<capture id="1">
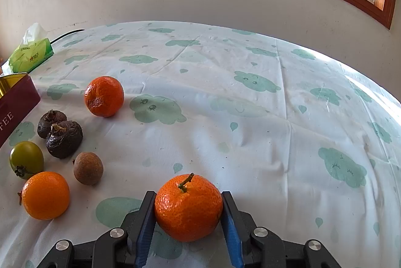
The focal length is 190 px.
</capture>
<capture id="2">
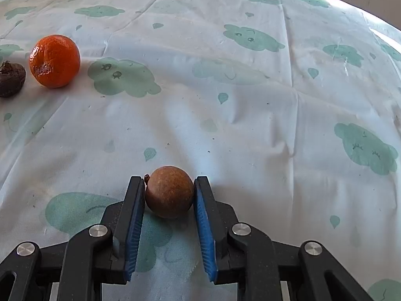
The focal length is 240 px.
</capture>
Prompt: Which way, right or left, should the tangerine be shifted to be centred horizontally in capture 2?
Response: Right

